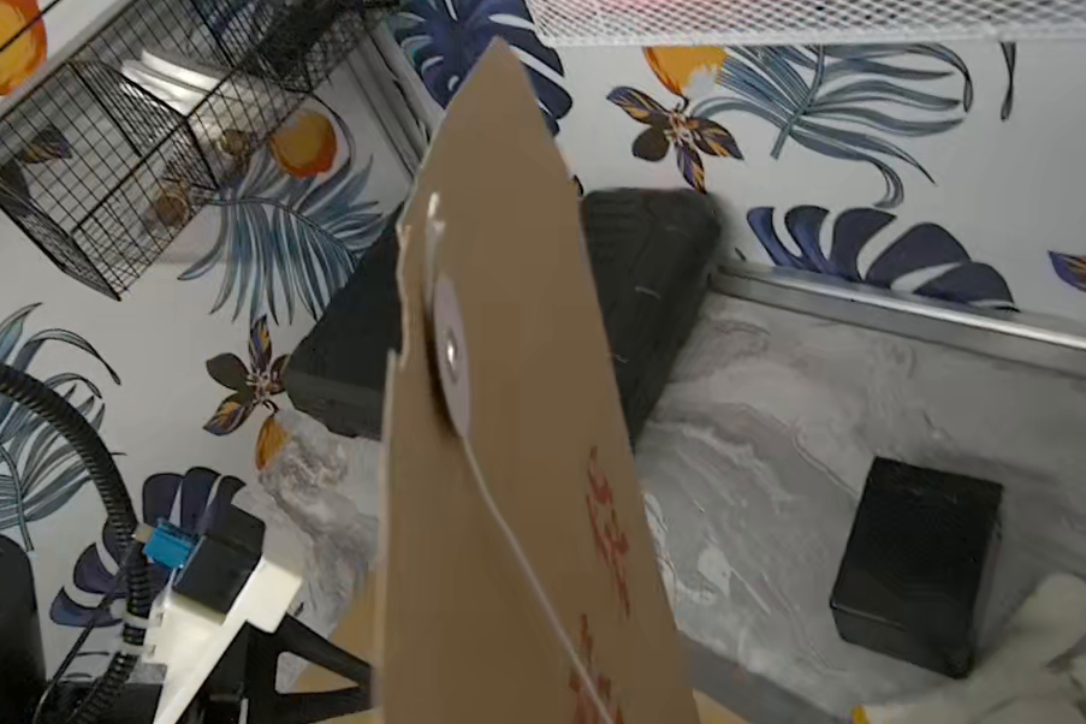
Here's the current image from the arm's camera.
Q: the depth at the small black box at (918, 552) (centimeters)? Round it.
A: Around 47 centimeters.
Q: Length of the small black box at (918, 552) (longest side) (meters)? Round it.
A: around 0.11 meters
